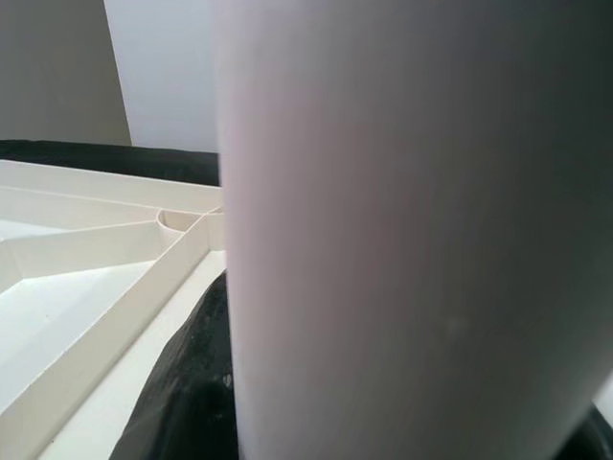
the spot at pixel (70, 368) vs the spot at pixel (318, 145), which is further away The spot at pixel (70, 368).
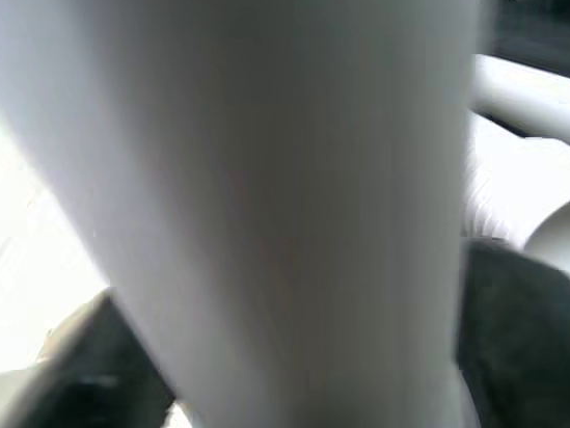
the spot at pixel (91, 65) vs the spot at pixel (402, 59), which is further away The spot at pixel (91, 65).
